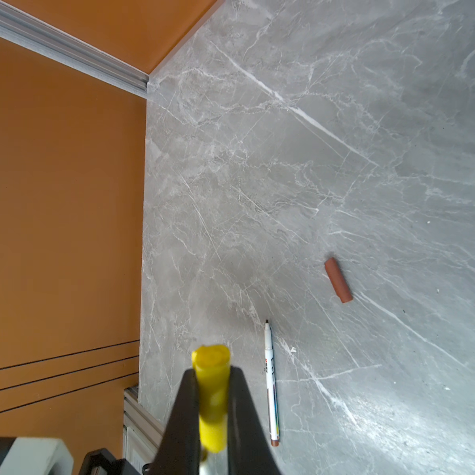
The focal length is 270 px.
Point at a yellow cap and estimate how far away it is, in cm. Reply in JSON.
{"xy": [211, 358], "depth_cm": 8.5}
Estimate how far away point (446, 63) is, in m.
0.219
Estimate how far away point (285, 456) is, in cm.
30.6
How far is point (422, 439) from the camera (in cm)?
21.5
